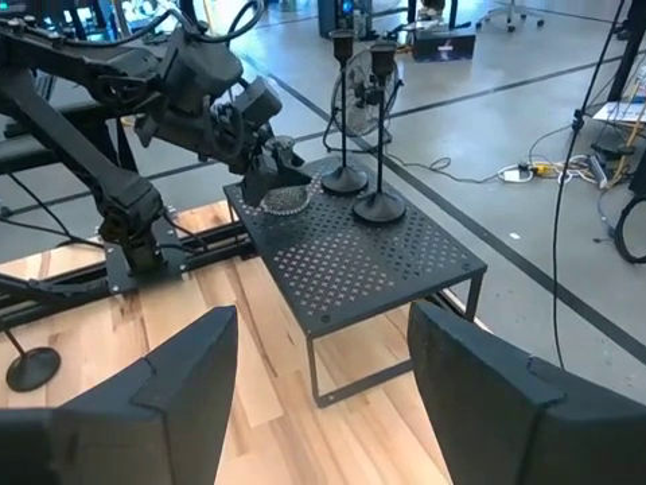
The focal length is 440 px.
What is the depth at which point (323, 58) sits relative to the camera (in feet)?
14.264

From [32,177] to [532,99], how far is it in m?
3.580

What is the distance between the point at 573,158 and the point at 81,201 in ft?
9.412

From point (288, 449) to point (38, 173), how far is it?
10.144 ft

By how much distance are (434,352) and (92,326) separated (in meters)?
0.653

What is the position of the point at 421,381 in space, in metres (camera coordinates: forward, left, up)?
(0.099, -0.022, -0.031)

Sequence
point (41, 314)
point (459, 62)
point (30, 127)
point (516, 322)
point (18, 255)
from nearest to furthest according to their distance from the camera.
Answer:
point (30, 127)
point (41, 314)
point (516, 322)
point (18, 255)
point (459, 62)

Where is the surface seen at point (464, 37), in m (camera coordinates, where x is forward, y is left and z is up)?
(4.113, -1.290, 1.881)

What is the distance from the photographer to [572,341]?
1.614m

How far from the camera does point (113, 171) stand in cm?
58.4

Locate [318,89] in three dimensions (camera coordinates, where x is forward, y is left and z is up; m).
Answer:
(3.677, 0.048, 1.282)

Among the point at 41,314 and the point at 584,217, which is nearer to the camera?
the point at 41,314

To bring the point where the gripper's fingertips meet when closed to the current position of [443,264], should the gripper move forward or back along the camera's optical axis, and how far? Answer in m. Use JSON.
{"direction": "forward", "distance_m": 0.392}

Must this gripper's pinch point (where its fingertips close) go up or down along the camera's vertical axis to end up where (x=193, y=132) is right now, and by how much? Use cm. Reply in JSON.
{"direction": "up", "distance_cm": 14.3}

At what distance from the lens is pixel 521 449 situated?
0.067 meters

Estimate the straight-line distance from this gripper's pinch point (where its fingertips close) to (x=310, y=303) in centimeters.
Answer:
35.5

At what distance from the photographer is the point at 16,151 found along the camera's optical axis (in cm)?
98.1

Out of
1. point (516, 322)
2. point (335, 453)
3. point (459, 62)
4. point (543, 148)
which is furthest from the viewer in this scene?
point (459, 62)

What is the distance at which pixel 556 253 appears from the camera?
6.523ft

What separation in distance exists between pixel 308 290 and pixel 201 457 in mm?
404

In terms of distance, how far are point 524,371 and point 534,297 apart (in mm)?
1911

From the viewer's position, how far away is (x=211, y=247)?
0.740m

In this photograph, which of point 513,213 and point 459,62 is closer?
point 513,213

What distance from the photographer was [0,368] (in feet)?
1.849

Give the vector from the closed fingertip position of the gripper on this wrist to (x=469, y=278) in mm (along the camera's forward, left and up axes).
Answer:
(384, -158, -20)

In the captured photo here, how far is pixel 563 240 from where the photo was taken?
2.055m

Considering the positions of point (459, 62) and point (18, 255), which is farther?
point (459, 62)
